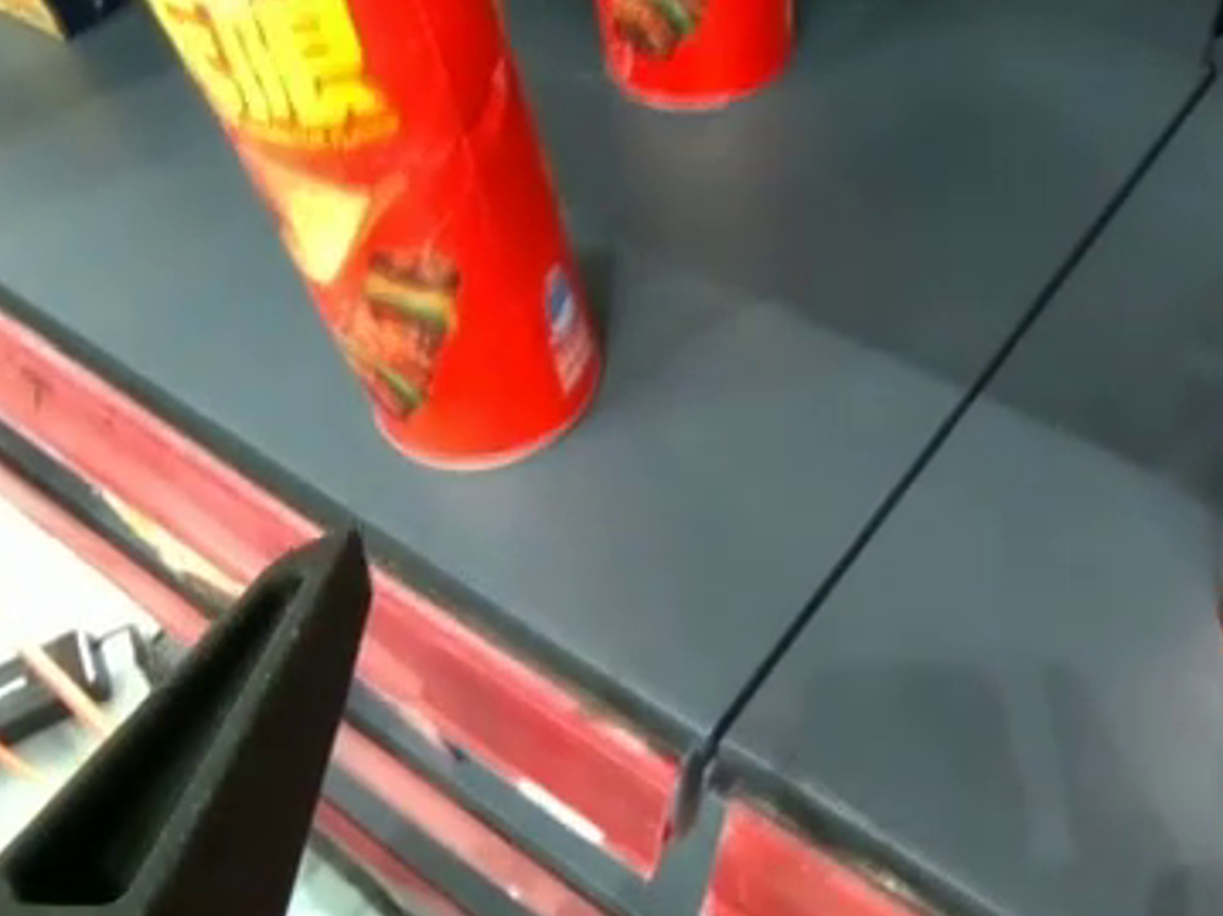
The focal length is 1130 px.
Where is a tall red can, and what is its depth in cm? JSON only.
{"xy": [355, 80], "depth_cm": 21.2}
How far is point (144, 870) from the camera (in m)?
0.077
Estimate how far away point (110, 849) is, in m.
0.083
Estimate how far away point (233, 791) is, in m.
0.087
